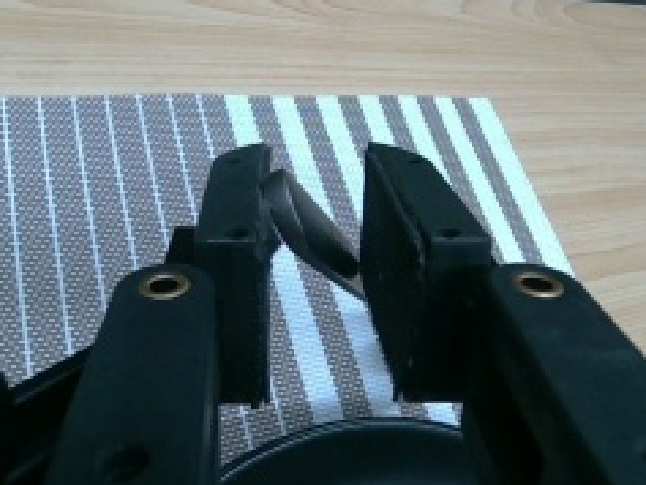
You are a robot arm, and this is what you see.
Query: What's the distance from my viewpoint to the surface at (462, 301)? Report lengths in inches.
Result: 3.3 in.
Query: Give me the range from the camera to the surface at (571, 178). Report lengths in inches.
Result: 12.6 in.
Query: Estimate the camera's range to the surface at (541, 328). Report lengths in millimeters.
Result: 69 mm.
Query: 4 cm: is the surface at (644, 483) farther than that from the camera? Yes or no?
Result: Yes.
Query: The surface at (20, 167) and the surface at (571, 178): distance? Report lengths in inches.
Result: 10.4 in.
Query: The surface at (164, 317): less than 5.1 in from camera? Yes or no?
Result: Yes.
